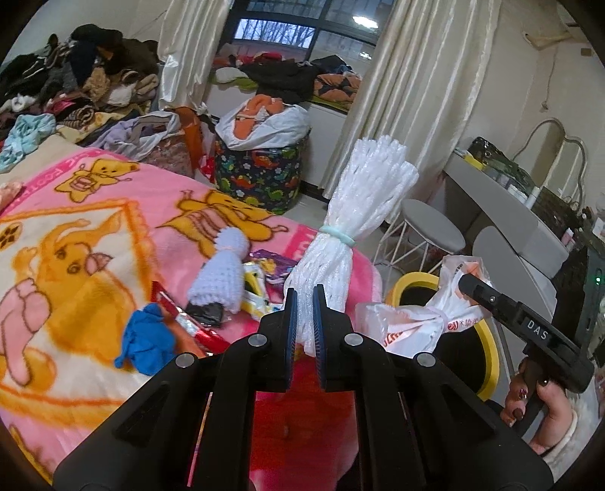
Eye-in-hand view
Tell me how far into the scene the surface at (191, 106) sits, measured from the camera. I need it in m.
Approx. 1.329 m
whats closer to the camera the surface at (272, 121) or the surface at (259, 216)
The surface at (259, 216)
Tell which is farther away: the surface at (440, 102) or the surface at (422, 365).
The surface at (440, 102)
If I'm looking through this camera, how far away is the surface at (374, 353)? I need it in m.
Approx. 0.070 m
